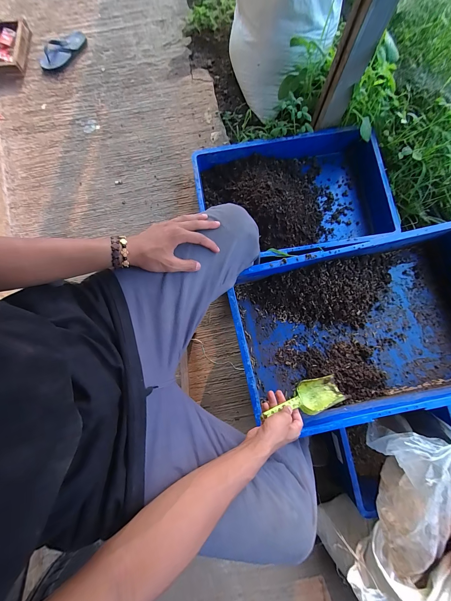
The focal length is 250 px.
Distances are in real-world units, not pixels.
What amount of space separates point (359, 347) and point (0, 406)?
2.652ft

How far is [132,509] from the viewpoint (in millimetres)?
337

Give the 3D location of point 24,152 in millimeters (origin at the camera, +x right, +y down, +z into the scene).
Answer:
(-910, -672, 1135)

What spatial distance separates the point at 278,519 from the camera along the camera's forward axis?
0.40 meters

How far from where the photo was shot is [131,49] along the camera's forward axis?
1196mm

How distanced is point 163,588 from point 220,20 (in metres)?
1.91

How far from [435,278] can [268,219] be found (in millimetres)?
559

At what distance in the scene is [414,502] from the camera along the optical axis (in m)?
0.57

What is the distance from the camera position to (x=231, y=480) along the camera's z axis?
14.42 inches

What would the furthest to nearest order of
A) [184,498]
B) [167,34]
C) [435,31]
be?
[167,34]
[435,31]
[184,498]

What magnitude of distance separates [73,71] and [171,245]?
1369 mm

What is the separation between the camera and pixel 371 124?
0.91m

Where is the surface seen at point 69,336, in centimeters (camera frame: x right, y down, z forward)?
(-20.8, 4.7, 33.4)

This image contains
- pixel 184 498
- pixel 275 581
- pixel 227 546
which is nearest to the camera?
pixel 184 498

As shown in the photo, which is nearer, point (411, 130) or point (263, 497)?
point (263, 497)

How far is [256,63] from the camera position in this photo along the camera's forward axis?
101.4 cm

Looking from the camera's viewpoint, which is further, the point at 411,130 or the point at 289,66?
the point at 289,66

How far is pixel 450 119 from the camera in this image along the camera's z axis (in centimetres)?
80.7

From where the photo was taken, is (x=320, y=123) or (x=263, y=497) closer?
(x=263, y=497)

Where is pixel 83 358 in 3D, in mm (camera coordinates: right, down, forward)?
(-190, 78, 336)

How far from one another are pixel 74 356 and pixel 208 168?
0.95 meters

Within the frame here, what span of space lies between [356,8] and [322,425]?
110.1cm

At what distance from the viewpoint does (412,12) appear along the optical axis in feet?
3.08
